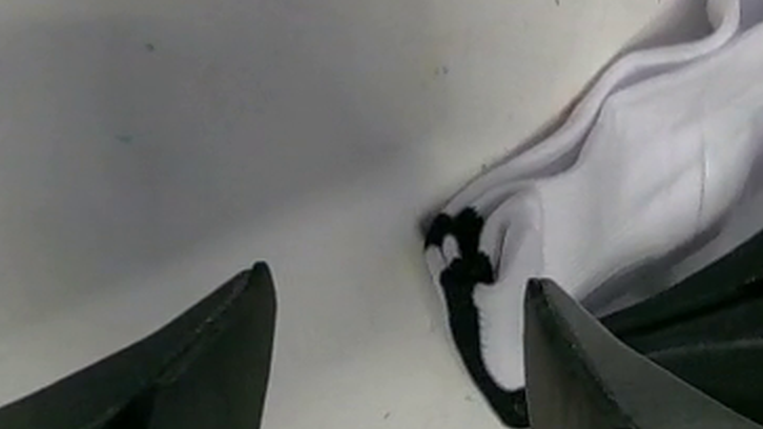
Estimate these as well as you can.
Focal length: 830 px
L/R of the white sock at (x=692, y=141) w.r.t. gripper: Right.
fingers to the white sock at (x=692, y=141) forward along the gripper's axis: 8.8 centimetres.
